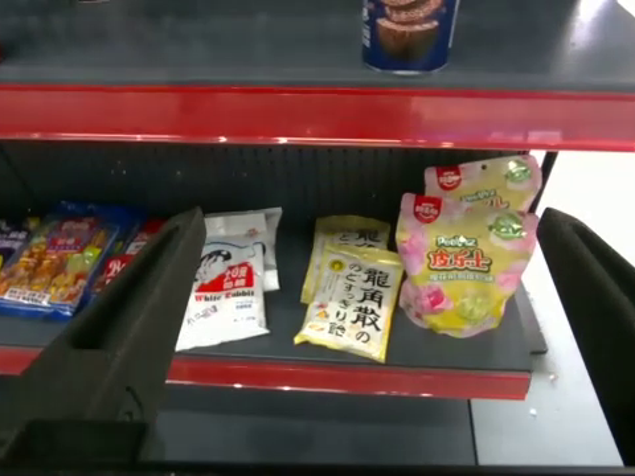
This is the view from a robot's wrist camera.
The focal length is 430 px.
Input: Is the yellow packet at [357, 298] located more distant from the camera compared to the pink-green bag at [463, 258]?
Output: yes
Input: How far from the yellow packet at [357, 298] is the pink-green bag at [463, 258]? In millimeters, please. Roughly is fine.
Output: 175
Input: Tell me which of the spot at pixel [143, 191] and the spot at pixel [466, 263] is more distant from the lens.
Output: spot at pixel [143, 191]
